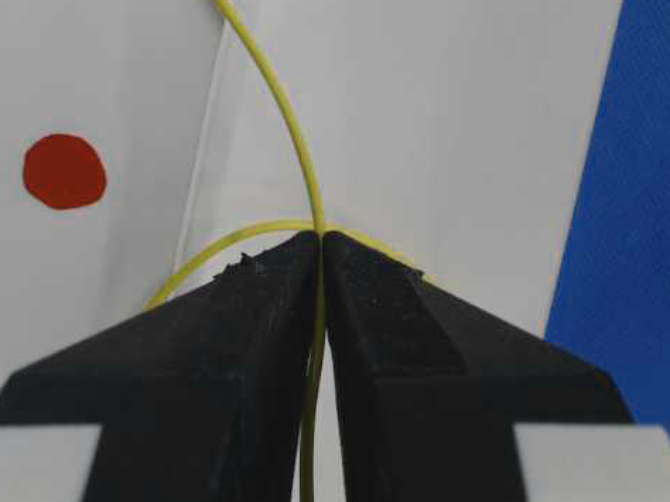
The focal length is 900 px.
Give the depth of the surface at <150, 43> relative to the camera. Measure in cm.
approx. 17.6 cm
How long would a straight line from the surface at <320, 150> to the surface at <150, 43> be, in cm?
approx. 4.7 cm
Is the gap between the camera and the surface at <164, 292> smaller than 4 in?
no
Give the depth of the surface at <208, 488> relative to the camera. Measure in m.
approx. 0.064 m
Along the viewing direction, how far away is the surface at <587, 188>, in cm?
approx. 21.5 cm
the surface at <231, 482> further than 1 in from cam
yes
